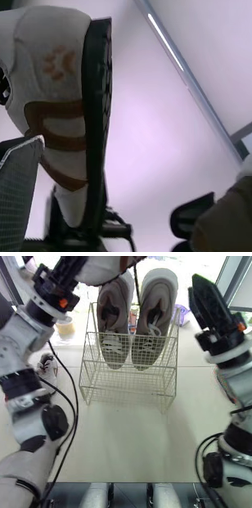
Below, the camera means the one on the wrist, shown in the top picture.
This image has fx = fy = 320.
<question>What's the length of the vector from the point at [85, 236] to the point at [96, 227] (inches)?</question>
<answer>0.5 inches</answer>
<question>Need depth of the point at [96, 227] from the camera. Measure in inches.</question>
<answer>10.7 inches</answer>
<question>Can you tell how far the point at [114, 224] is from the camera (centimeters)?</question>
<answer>29.3 centimeters</answer>
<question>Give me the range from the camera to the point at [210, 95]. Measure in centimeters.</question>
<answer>117.0 centimeters</answer>
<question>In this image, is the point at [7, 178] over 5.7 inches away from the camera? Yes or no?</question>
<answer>no</answer>
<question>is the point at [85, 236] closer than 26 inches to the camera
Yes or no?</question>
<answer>yes</answer>
